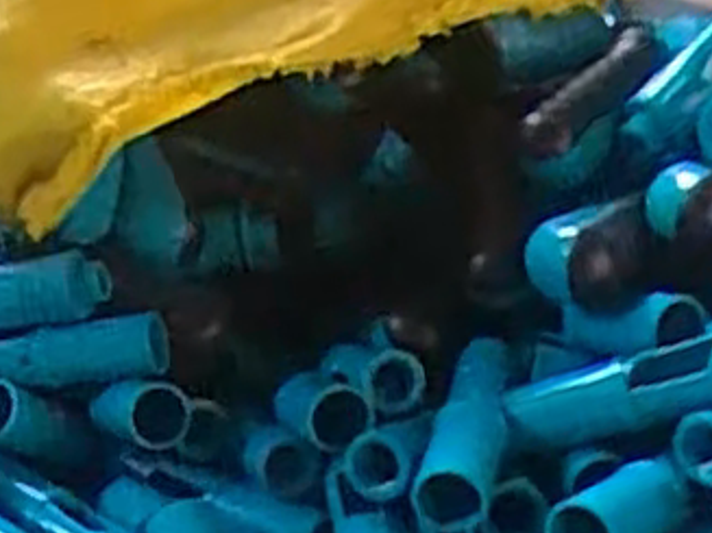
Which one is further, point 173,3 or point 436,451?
point 173,3

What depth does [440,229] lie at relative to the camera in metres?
0.757

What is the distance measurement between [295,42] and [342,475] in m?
0.195

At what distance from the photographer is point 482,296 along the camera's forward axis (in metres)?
0.676

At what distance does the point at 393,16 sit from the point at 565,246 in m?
0.137

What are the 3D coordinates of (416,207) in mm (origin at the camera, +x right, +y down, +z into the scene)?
(31, -30, 751)

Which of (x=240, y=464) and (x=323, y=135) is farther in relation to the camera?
(x=323, y=135)

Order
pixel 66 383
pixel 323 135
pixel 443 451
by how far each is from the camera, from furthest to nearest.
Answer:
pixel 323 135 → pixel 66 383 → pixel 443 451

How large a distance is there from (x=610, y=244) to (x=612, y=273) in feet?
0.047

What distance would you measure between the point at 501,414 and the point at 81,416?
0.664 ft

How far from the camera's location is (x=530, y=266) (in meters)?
0.646

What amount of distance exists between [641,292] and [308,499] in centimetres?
17.4

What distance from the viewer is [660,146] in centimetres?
70.5

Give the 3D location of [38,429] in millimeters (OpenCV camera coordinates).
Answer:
(-149, 77, 659)

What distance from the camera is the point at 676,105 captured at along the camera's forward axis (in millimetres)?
703

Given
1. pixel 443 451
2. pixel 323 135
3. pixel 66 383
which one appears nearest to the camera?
pixel 443 451

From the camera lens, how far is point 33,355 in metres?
0.671

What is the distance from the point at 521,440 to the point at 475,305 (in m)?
0.078

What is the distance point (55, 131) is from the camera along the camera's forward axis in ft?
2.122

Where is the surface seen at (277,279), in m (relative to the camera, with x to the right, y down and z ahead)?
(-0.041, 0.007, 0.741)

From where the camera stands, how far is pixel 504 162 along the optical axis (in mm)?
731

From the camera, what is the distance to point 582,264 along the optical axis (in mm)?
636

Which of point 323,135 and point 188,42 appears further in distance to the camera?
point 323,135
